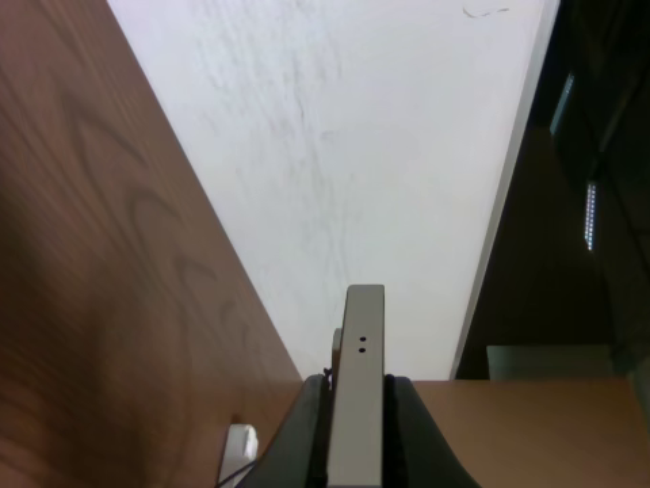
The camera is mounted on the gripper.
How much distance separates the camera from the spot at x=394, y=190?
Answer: About 533 millimetres
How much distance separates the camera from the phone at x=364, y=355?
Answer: About 82 millimetres
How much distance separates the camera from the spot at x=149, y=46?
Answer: About 407 millimetres
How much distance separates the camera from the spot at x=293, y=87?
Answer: About 427 millimetres
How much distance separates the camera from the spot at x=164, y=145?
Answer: About 468 millimetres
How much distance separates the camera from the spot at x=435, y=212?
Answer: About 559 millimetres
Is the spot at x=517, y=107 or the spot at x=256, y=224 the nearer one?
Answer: The spot at x=517, y=107
